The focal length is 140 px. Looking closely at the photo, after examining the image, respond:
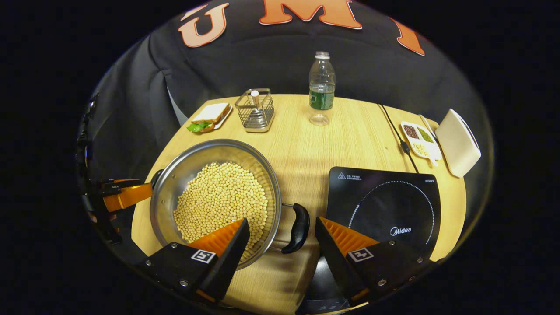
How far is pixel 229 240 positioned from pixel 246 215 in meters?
0.12

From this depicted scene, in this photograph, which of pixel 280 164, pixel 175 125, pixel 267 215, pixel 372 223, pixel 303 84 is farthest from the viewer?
pixel 175 125

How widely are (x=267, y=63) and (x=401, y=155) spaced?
19.73 inches

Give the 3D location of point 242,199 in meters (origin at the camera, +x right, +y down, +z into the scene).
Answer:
(-0.068, 0.077, 0.233)

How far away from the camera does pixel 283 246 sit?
184 millimetres

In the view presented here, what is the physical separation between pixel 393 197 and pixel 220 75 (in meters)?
0.63

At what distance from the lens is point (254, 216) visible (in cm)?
20.9

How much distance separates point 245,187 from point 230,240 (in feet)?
0.50

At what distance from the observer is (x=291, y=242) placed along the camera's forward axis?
5.47 inches

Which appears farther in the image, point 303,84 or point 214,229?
point 303,84

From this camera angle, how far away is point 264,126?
1.074 ft

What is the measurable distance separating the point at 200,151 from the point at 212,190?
9.1cm

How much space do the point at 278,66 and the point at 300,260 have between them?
1.848 ft

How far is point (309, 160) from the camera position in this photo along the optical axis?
0.931ft

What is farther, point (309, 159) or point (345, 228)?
point (309, 159)

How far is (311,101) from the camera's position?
0.30 meters

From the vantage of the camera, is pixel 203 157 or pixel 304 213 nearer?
pixel 304 213

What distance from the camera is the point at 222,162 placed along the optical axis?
0.900 ft

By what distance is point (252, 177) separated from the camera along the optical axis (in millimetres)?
252

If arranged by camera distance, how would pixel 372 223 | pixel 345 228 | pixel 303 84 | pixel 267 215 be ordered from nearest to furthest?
pixel 345 228 < pixel 372 223 < pixel 267 215 < pixel 303 84

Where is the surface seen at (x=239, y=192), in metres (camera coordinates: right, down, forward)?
(-0.074, 0.065, 0.239)

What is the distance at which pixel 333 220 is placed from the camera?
17.1cm

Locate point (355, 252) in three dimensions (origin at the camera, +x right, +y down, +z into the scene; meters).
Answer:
(0.050, 0.070, 0.064)
